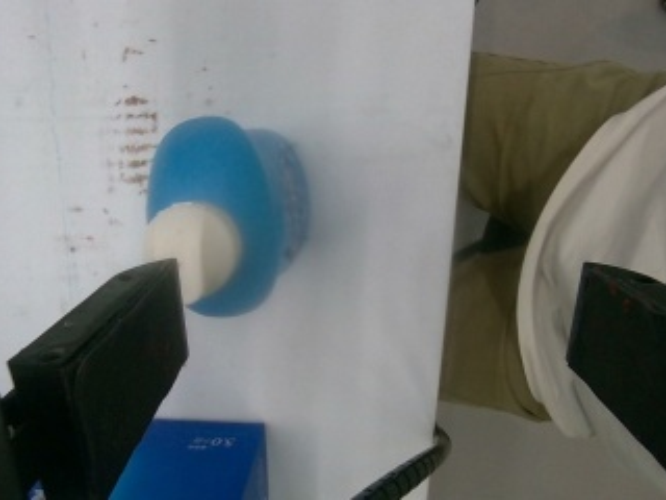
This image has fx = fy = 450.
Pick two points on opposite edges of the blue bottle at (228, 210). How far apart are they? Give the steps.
Real size ~ 7.8 cm
Edges: (228, 119), (228, 315)
Size in the image = 315 - 119 = 196 px
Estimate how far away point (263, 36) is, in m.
0.315
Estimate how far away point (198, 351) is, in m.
0.365
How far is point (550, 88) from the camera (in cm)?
41.4
